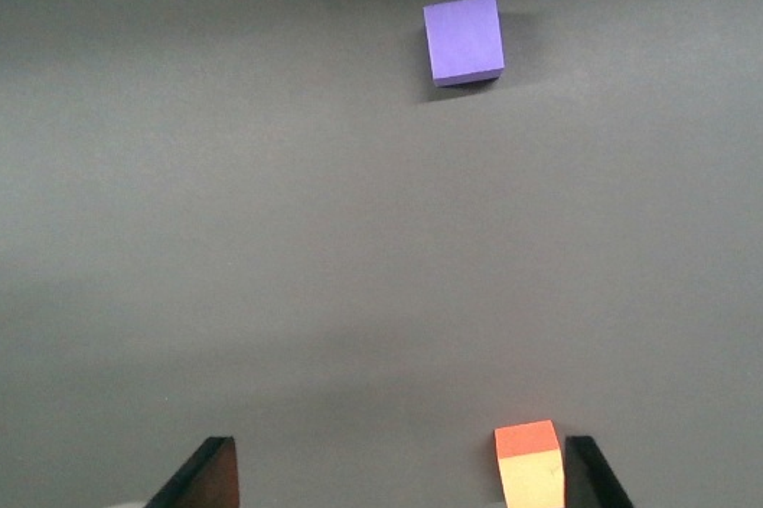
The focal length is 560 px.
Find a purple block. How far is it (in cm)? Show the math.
Position in the image: (462, 29)
Endpoints: (458, 0), (470, 80)
Size in the image = sqrt((470 - 458)^2 + (80 - 0)^2) = 81 px
Actual size: about 6.5 cm
Depth = focal length * actual size / size in the image = 560 * 6.5 / 81 = 44.9 cm
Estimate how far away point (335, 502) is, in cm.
61.8
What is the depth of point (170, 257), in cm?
58.0
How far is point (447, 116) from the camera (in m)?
0.536
